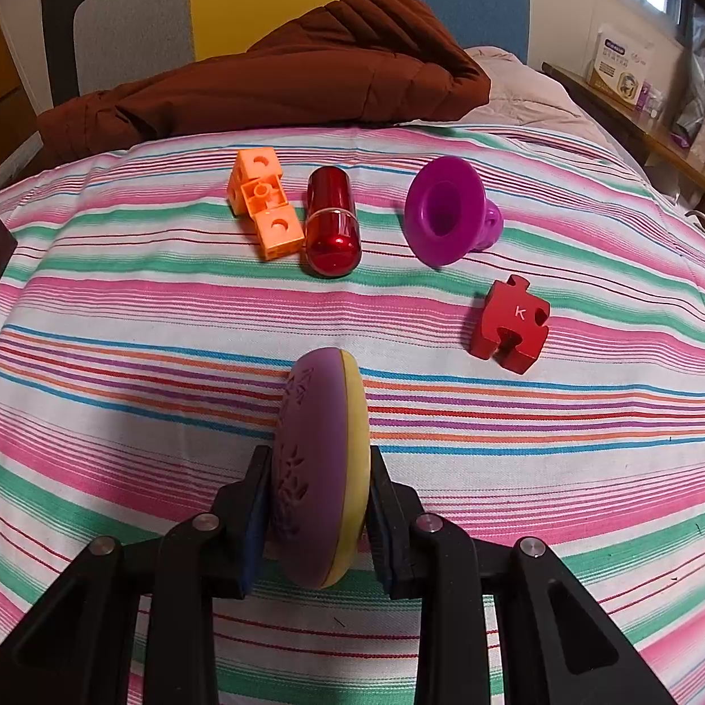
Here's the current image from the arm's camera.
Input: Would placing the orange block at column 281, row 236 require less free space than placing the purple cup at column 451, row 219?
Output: yes
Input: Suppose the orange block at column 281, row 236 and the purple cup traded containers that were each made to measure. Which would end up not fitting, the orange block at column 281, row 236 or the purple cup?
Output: the purple cup
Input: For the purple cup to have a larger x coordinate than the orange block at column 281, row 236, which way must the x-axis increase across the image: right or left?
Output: right
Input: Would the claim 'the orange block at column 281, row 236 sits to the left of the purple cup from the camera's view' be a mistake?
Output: no
